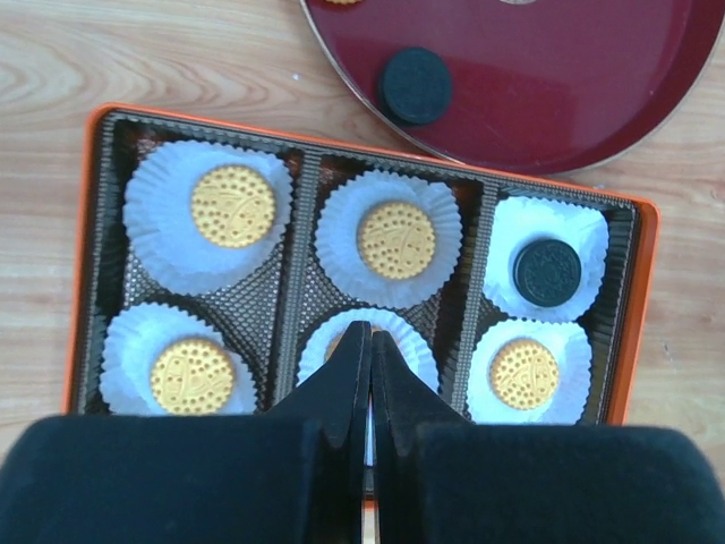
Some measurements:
(1) What's the camera's distance to the spot at pixel column 30, row 152?
Options: 5.4 inches | 10.9 inches
Solution: 10.9 inches
(2) What is the distance between the camera and the spot at pixel column 699, row 295?
Options: 14.6 inches | 8.0 inches
Solution: 14.6 inches
(3) What is the Euclidean distance between the spot at pixel column 108, row 217 and the spot at pixel column 159, row 42?
Options: 2.0 inches | 4.3 inches
Solution: 4.3 inches
